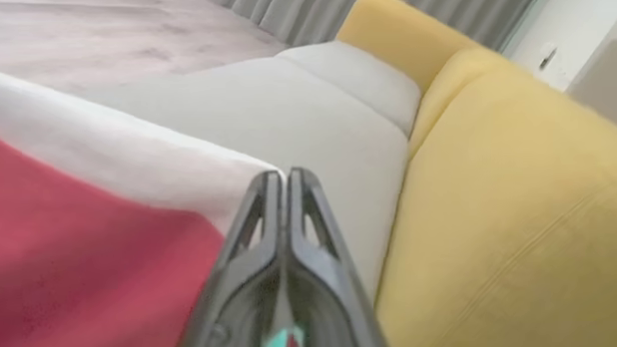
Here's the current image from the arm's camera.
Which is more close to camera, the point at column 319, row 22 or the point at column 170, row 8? The point at column 170, row 8
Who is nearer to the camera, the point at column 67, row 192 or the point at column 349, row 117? The point at column 67, row 192
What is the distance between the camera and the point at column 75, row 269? Roughly 0.12 metres
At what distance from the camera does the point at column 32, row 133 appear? Roughly 0.11 metres
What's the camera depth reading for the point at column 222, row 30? Roughly 3.11 metres
